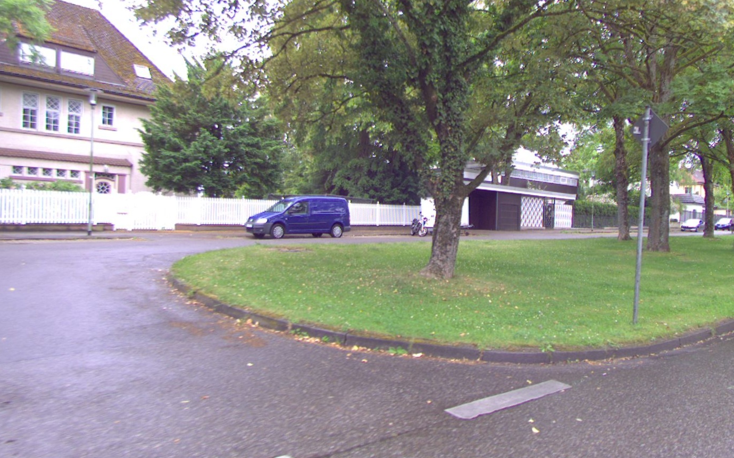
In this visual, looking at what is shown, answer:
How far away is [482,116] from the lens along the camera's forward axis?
11755 mm

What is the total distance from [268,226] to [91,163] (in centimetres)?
1277

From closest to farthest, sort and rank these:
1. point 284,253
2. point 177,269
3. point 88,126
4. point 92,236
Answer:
point 177,269
point 284,253
point 92,236
point 88,126

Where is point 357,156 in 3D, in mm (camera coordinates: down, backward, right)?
(-4306, -32665, -529)

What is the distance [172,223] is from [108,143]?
25.2 feet

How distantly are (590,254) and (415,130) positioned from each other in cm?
892

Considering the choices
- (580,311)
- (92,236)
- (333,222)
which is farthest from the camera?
(333,222)

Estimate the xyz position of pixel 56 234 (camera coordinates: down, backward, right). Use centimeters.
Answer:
(19, -1895, -1074)

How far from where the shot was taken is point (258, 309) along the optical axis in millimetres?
7103

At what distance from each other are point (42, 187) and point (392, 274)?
62.5ft

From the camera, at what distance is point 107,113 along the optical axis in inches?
1264

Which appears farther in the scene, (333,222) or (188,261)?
(333,222)

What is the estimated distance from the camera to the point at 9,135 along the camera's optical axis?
2627 cm

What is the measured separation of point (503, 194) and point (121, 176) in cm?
2610

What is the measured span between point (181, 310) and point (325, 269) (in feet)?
13.6

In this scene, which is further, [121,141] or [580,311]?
[121,141]

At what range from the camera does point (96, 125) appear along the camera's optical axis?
2865cm

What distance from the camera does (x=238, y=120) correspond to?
26.3m

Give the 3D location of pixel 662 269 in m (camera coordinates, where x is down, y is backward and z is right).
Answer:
(1.04, -13.68, 7.88)

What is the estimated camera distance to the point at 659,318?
294 inches

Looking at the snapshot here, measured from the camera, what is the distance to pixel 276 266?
11.1 metres

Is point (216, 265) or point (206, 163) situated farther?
point (206, 163)

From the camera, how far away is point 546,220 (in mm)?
43946
